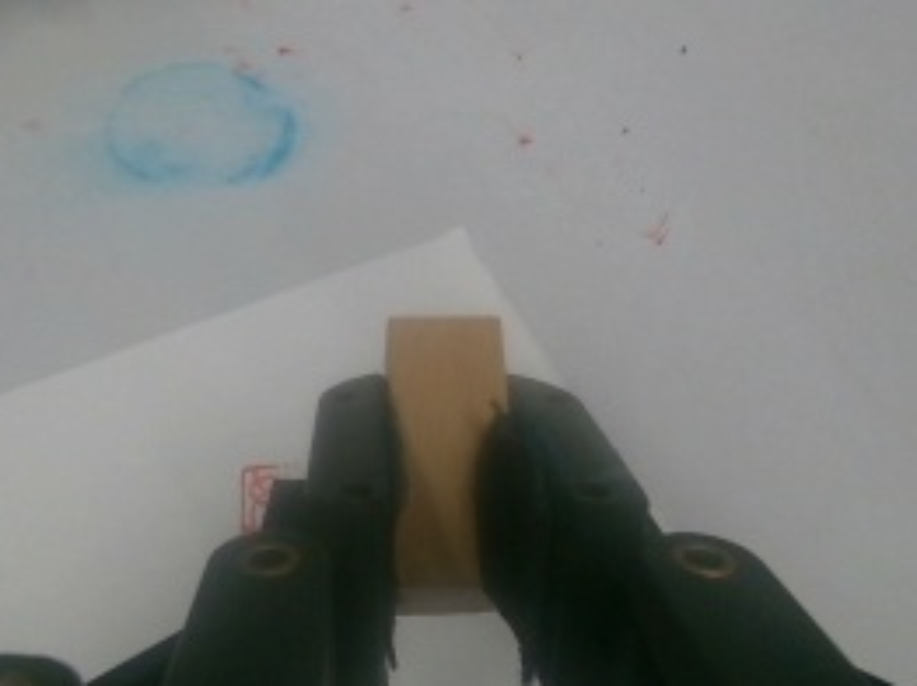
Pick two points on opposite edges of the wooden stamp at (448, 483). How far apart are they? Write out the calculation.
Actual size ≈ 3.9 cm
Opposite edges: (448, 316), (448, 610)
Size in pixels = 610 − 316 = 294 px
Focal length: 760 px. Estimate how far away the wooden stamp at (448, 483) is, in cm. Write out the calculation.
Distance = focal length × actual size / size in pixels = 760 × 3.9 / 294 = 10.1 cm
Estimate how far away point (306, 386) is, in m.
0.165
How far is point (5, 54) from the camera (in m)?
0.203
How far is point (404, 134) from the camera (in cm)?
20.1
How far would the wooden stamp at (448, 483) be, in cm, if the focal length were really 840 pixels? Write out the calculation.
Distance = focal length × actual size / size in pixels = 840 × 3.9 / 294 = 11.1 cm
